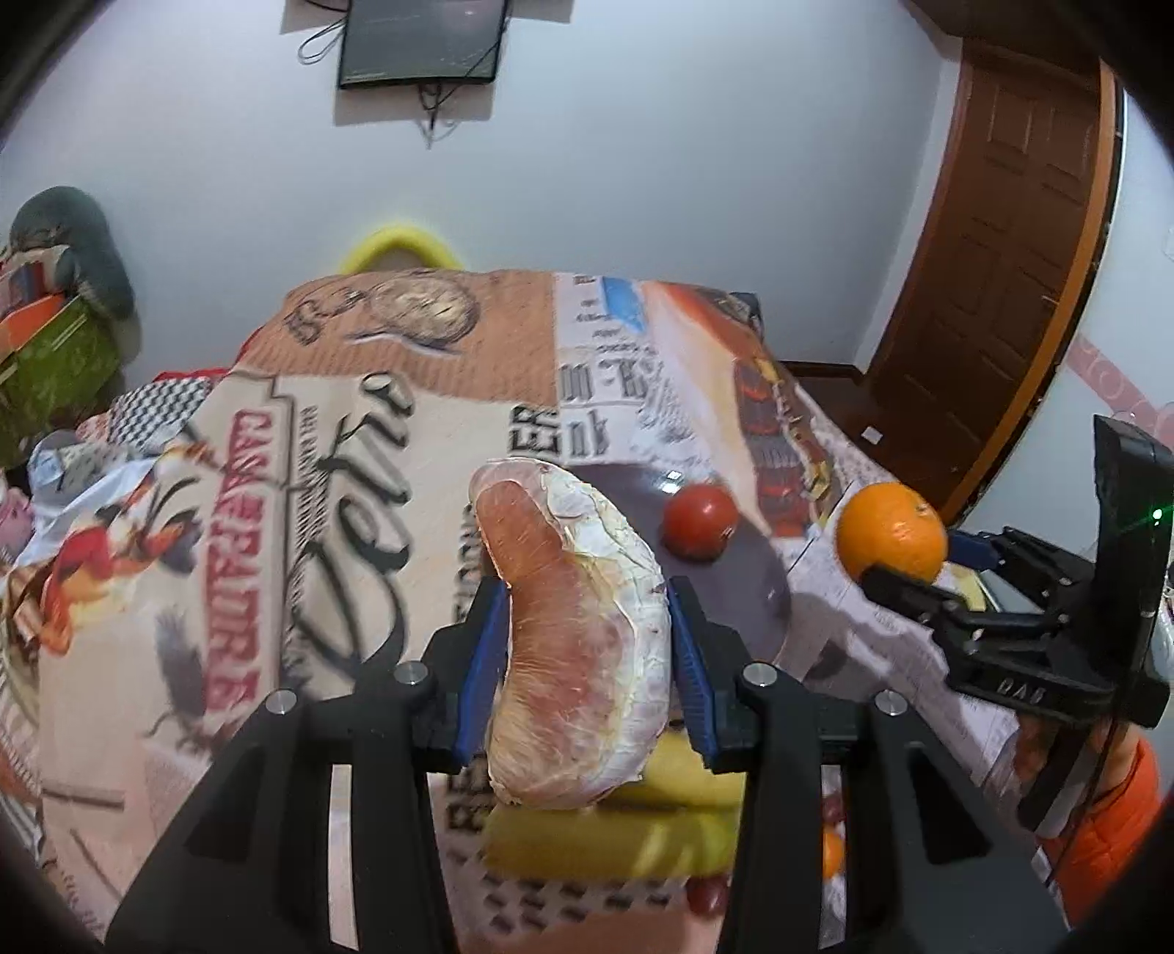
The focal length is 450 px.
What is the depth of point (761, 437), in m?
0.418
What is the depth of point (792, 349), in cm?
181.6
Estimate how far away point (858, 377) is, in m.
2.004
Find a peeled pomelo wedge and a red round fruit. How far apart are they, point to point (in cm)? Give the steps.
Peeled pomelo wedge: at (577, 646), depth ≈ 10.6 cm
Red round fruit: at (701, 522), depth ≈ 27.4 cm
Difference in the image plane ≈ 7.4 cm
Depth difference = 27.4 - 10.6 = 16.8 cm
Straight-line distance = sqrt(difference in the image plane^2 + depth difference^2) = sqrt(7.4^2 + 16.8^2) = 18.4 cm
